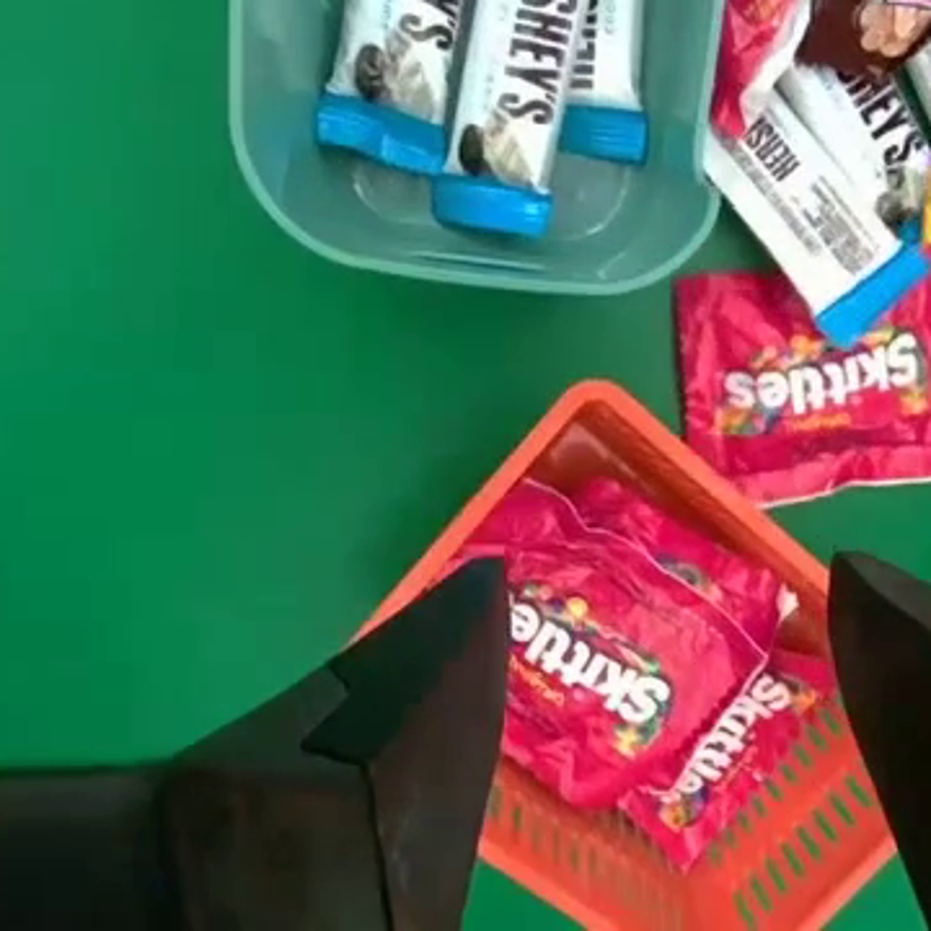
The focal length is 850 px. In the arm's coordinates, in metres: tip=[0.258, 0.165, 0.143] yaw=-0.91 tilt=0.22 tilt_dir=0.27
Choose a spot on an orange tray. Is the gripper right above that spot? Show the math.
Orange tray: at (802, 849)
Spot straight below the gripper: (581, 457)
Offset right in the picture ~ 0.063 m
Offset up in the picture ~ -0.114 m
Picture right, in the arm's axes = (cos(yaw), sin(yaw)) = (cos(-0.91), sin(-0.91)) = (0.614, -0.790)
Picture up, in the arm's axes = (-sin(yaw), cos(yaw)) = (0.790, 0.614)
Move = offset right * picture right + offset up * picture up = 0.063 * (0.614, -0.790) + (-0.114) * (0.790, 0.614) = (-0.051, -0.120) m
Goal = tip + move = (0.258, 0.165) + (-0.051, -0.120) = (0.207, 0.045) m
Distance to move = sqrt((-0.051)**2 + (-0.120)**2) = 0.130 m
Lined up (within 0.02 m)? 0.130 >= 0.02, so no
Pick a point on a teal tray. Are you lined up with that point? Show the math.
Teal tray: at (634, 215)
Spot straight below the gripper: (581, 457)
Offset right in the picture ~ 0.013 m
Offset up in the picture ~ 0.065 m
Picture right, in the arm's axes = (cos(yaw), sin(yaw)) = (cos(-0.91), sin(-0.91)) = (0.614, -0.790)
Picture up, in the arm's axes = (-sin(yaw), cos(yaw)) = (0.790, 0.614)
Move = offset right * picture right + offset up * picture up = 0.013 * (0.614, -0.790) + 0.065 * (0.790, 0.614) = (0.059, 0.030) m
Goal = tip + move = (0.258, 0.165) + (0.059, 0.030) = (0.317, 0.195) m
Distance to move = sqrt(0.059**2 + 0.030**2) = 0.066 m
Lined up (within 0.02 m)? 0.066 >= 0.02, so no
